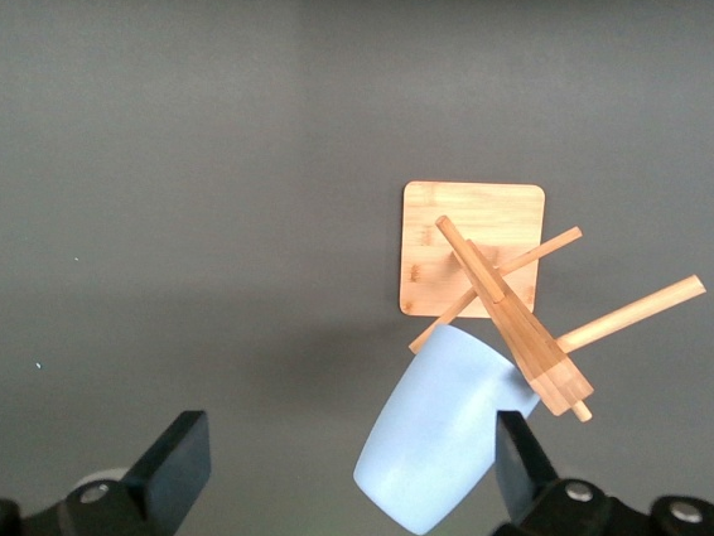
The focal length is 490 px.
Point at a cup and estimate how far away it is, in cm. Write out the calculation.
Location: (428, 452)
Edge pixels: (381, 508), (496, 352)
Size in the image = sqrt((496 - 381)^2 + (508 - 352)^2) = 194 px
Real size: about 10.8 cm
Distance from the camera = focal length * real size / size in the image = 490 * 10.8 / 194 = 27.3 cm
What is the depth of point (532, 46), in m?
0.531
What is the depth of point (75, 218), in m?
0.586
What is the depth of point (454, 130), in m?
0.552
